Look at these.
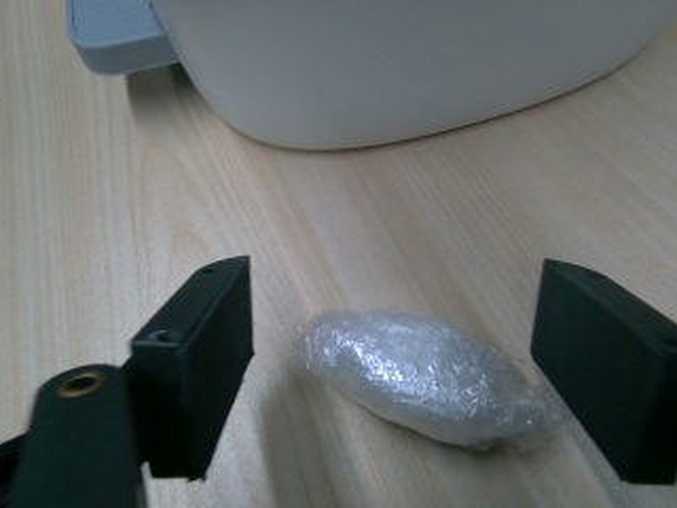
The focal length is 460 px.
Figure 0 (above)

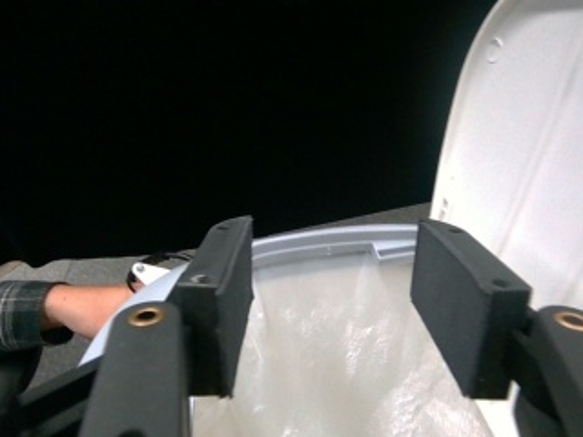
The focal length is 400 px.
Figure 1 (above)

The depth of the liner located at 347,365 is 219 mm.
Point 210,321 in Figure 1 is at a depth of 72 mm.
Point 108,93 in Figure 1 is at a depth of 1012 mm.
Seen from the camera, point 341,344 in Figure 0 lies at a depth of 101 mm.
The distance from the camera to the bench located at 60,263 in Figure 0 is 138 mm.
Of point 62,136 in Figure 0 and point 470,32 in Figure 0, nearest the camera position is point 470,32 in Figure 0.
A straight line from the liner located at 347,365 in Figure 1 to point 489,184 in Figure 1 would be 123 mm long.
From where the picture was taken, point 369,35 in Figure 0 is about 113 mm away.
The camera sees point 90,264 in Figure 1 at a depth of 1318 mm.
